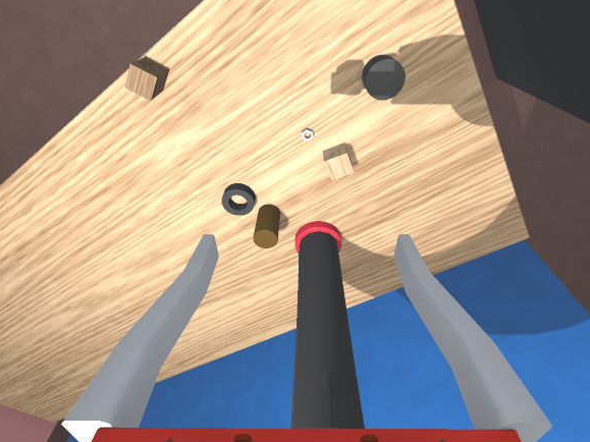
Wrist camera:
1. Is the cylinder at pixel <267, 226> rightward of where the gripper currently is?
No.
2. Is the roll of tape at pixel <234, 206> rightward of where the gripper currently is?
No.
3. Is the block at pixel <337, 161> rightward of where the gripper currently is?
Yes.
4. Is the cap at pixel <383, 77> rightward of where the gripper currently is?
Yes.
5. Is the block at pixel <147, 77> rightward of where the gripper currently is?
No.
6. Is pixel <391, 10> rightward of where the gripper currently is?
Yes.
